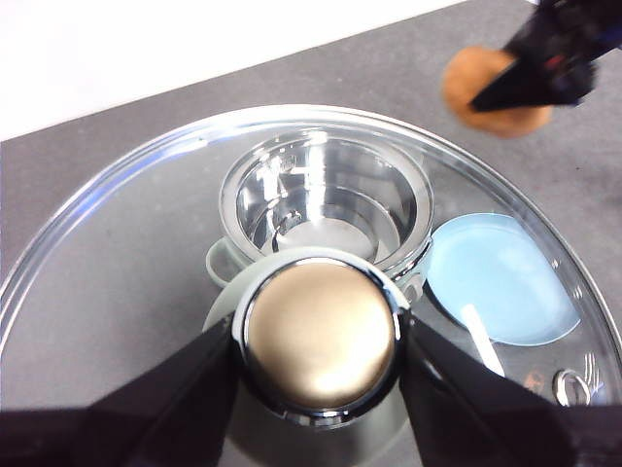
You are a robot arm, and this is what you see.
<question>is the surface at (573, 210) closer than 90 cm to the camera</question>
<answer>yes</answer>
<question>Report the depth value at the potato located at (468, 78). Tell me briefly.</question>
<answer>39.2 cm or so.</answer>
<question>What distance is the surface at (327, 50) from the camera at? Tell me briefly.</question>
<answer>The camera is 93.6 cm from the surface at (327, 50).</answer>
<question>what depth is the surface at (489, 21) at
Tell me briefly.</question>
<answer>The camera is 101.5 cm from the surface at (489, 21).</answer>
<question>Estimate how far from the lens the surface at (170, 49) is. Tell me briefly.</question>
<answer>79.2 cm from the camera.</answer>
<question>The surface at (573, 210) to the surface at (327, 50), how far? Tell me briefly.</question>
<answer>57.8 cm or so.</answer>
